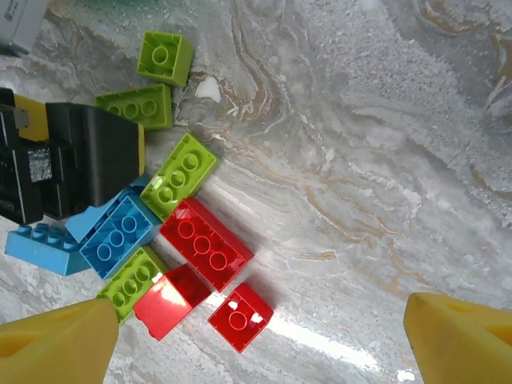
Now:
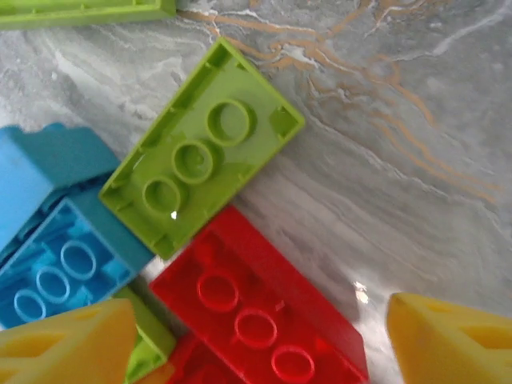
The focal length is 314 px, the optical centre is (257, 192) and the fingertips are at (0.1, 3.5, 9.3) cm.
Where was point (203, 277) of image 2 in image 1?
[180, 223]
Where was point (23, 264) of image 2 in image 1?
[104, 231]
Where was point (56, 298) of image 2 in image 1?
[117, 245]
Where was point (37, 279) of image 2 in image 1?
[109, 237]
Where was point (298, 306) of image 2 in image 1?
[220, 234]
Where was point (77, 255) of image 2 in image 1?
[129, 222]
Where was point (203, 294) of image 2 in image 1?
[180, 231]
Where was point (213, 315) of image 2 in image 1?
[184, 240]
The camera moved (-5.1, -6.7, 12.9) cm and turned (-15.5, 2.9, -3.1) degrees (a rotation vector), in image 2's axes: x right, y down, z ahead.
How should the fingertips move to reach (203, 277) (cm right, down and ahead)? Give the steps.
Match in image 1: (180, 223)
Lens distortion: small
Corrected for the turn = (180, 223) rotated by (15.5, -2.9, 3.1) degrees = (163, 132)
Shift in y = 132 − 277 = -145 px
Pixels from centre = 132 − 192 = -60 px
Depth = (focal length × move down − pixels from centre × move ahead) ÷ shift = (314 × (-6.7) − (-60) × 12.9) ÷ (-145) = (-2103.8 − (-774)) ÷ (-145) = -1329.8 ÷ (-145) = 9.2 cm
Right of the camera = (x − centre x) × depth ÷ focal length = (203 − 257) × 9.2 ÷ 314 = -1.6 cm
Down from the camera = (y − centre y) × depth ÷ focal length = (277 − 192) × 9.2 ÷ 314 = 2.5 cm
From the fingertips = (right, down, depth) − fingertips = (-1.6, 2.5, 9.2) − (0.1, 3.5, 9.3) = (-1.7, -1.0, -0.1) cm
Between the fingers? maybe
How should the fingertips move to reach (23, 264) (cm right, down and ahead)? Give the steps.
Match in image 1: (104, 231)
Lens distortion: small
Corrected for the turn = (104, 231) rotated by (15.5, -2.9, 3.1) degrees = (83, 136)
Shift in y = 136 − 264 = -128 px
Pixels from centre = 136 − 192 = -56 px
Depth = (focal length × move down − pixels from centre × move ahead) ÷ shift = (314 × (-6.7) − (-56) × 12.9) ÷ (-128) = (-2103.8 − (-722.4)) ÷ (-128) = -1381.4 ÷ (-128) = 10.8 cm
Right of the camera ≈ -8.2 cm
Down from the camera ≈ 2.5 cm
From the fingertips = (right, down, depth) − fingertips = (-8.2, 2.5, 10.8) − (0.1, 3.5, 9.3) = (-8.3, -1.0, 1.5) cm
Between the fingers? no
